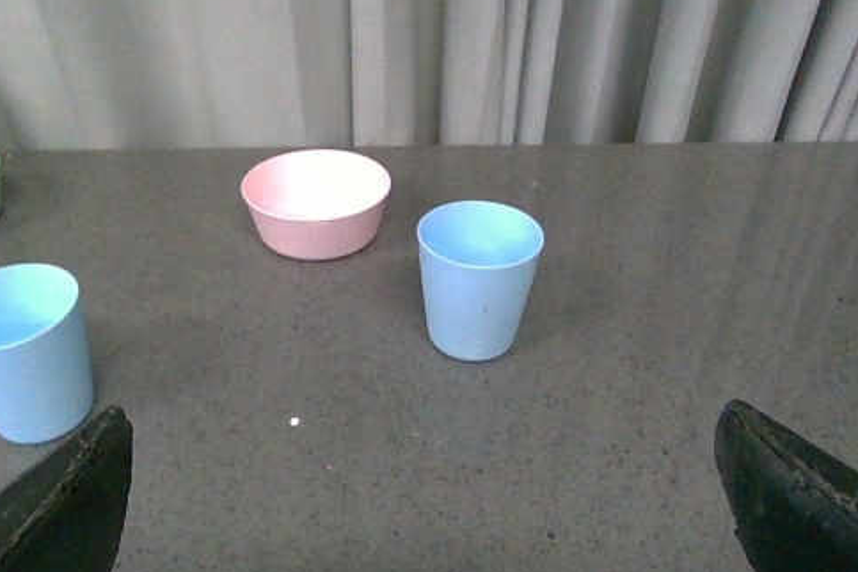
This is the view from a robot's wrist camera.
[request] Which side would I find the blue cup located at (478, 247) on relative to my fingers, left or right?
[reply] right
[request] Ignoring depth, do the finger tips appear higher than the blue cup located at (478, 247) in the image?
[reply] no
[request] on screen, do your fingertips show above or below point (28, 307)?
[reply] below
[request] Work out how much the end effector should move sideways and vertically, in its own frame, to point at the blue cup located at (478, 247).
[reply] right: 0.069 metres, then down: 0.160 metres
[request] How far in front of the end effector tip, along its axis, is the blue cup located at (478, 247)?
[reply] 0.343 metres
